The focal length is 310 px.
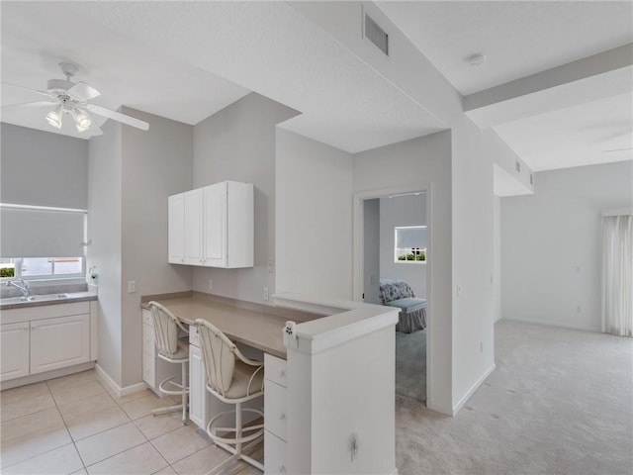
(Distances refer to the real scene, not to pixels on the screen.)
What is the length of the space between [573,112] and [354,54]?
130 inches

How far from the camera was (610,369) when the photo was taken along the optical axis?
158 inches

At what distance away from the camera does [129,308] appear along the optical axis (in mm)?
3445

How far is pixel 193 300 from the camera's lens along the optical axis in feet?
12.8

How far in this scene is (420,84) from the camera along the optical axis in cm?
238

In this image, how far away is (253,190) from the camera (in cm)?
318

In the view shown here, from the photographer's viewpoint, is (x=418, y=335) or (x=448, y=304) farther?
(x=418, y=335)

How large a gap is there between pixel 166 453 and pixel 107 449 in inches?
19.6

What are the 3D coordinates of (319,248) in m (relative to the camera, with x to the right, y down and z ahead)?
(0.04, 0.12, 3.40)

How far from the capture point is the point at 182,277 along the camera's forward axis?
3.98m

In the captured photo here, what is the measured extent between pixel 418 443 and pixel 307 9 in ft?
9.92

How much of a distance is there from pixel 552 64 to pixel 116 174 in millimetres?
4405

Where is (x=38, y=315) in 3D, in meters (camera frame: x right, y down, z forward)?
(-3.30, 0.92, 3.66)

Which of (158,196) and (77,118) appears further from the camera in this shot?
(158,196)

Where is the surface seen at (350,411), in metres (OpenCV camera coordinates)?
(0.20, 1.01, 1.80)

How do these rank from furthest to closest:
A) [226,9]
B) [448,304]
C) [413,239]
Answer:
[413,239] → [448,304] → [226,9]

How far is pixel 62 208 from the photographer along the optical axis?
4258 mm

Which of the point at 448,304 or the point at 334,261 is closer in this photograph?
the point at 448,304

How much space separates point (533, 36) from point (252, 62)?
198cm

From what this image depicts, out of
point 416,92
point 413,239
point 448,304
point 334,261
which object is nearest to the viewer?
point 416,92

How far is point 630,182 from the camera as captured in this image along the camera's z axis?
18.2 feet

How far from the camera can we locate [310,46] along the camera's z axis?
1.65m

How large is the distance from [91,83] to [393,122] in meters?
2.93
